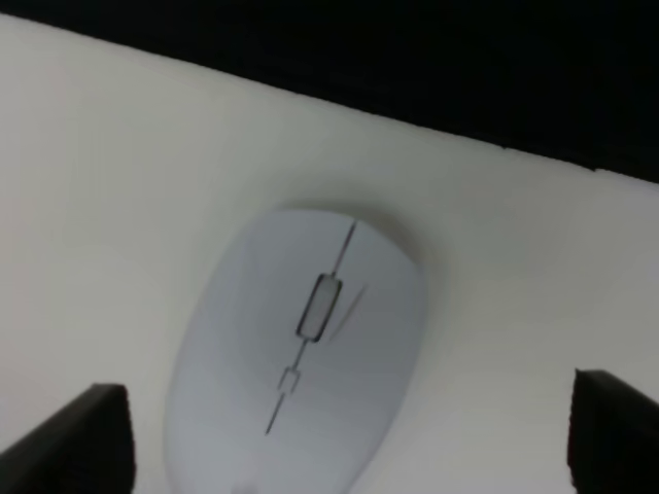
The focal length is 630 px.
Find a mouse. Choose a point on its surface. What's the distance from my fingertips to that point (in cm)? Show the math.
Where the fingertips would meet: pixel (344, 404), depth: about 12.0 cm
Mouse: pixel (299, 354), depth: about 19.2 cm
Forward = object depth - fingertip depth = 19.2 - 12.0 = 7.2 cm
Right of the fingertips: about -1.3 cm
Down from the fingertips: about 0.3 cm
Distance = sqrt(forward^2 + right^2 + down^2) = sqrt(7.2^2 + (-1.3)^2 + 0.3^2) = 7.3 cm
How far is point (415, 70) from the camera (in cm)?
16.9
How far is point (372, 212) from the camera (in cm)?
18.1
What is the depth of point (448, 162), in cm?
17.6
